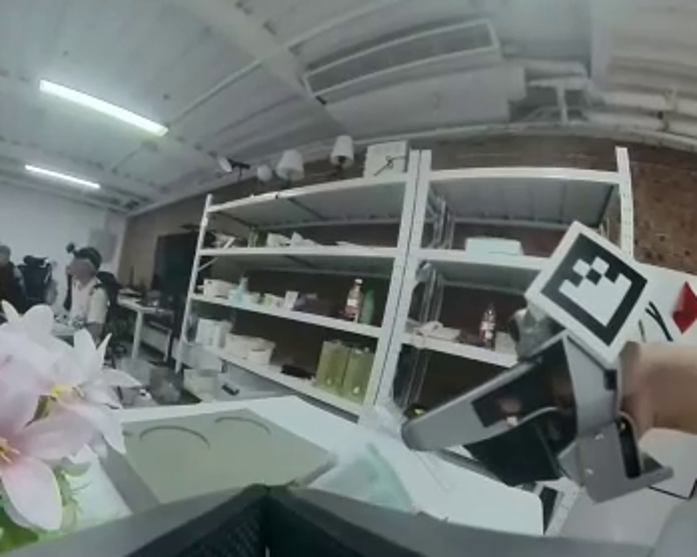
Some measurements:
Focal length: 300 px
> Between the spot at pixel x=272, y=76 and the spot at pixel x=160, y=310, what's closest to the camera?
The spot at pixel x=272, y=76.
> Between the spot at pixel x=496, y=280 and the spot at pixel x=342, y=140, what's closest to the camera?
The spot at pixel x=496, y=280.
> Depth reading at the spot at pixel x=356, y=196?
2.06 meters.
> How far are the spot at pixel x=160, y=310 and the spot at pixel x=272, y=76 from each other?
2.90 meters.
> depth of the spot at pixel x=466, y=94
1.95 meters.
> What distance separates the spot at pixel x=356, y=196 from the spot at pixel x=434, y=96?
0.88 meters.
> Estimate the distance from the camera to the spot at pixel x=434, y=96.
2.02 meters.
